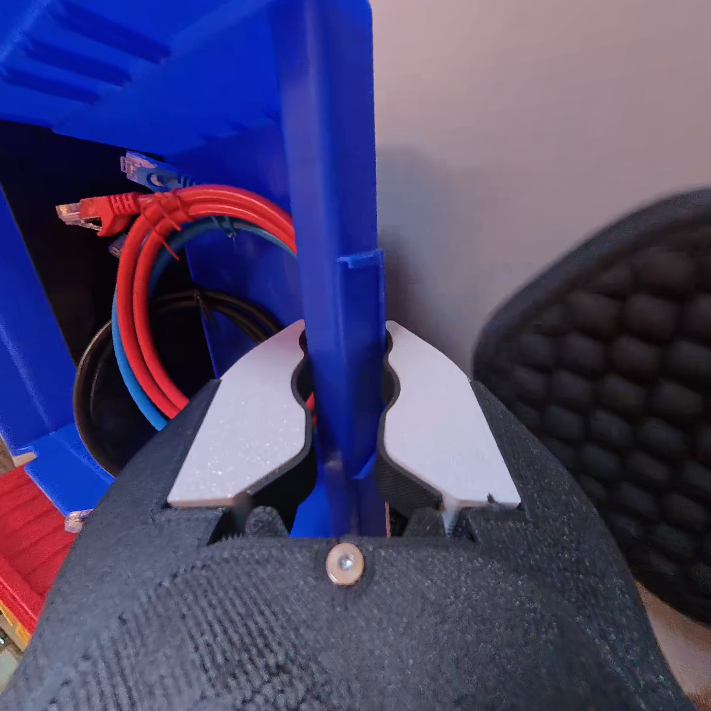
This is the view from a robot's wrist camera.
From where the picture was taken, the blue bin at (329, 215) is about 3.3 in away.
Of the point at (395, 372) and the point at (158, 583), the lower depth value goes to the point at (158, 583).
In this image, the depth of the point at (110, 458) is roughly 7.1 in.
Weighing the point at (707, 298) against the point at (114, 595) for camera distance, the nearer is the point at (114, 595).
The point at (370, 259) and the point at (13, 367) differ in depth, and the closer of them is the point at (370, 259).
The segment joining the blue bin at (329, 215) and the point at (13, 367) has a length of 12.2 in.
